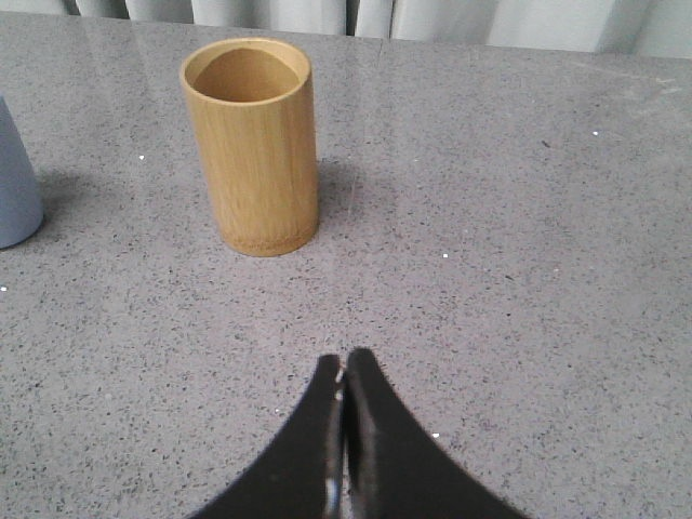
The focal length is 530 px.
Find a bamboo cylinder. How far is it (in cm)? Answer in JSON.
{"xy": [245, 85], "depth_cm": 36.8}
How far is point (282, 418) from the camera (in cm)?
30.7
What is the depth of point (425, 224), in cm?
42.0
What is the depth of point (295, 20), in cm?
64.9
